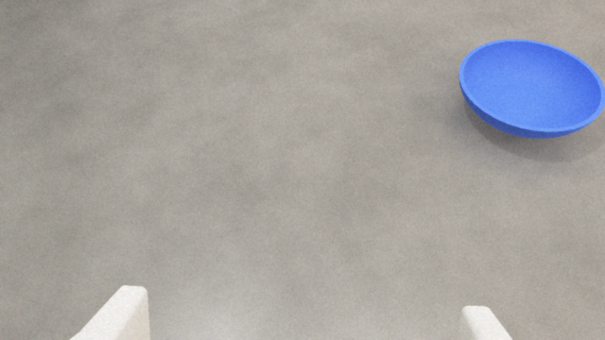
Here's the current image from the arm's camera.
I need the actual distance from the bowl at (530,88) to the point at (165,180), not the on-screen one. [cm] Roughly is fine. Roughly 28 centimeters.
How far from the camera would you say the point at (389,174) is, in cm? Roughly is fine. Looks like 32 centimeters.
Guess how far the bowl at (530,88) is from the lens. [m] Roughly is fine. Its depth is about 0.36 meters.
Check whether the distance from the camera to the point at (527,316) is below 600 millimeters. Yes.
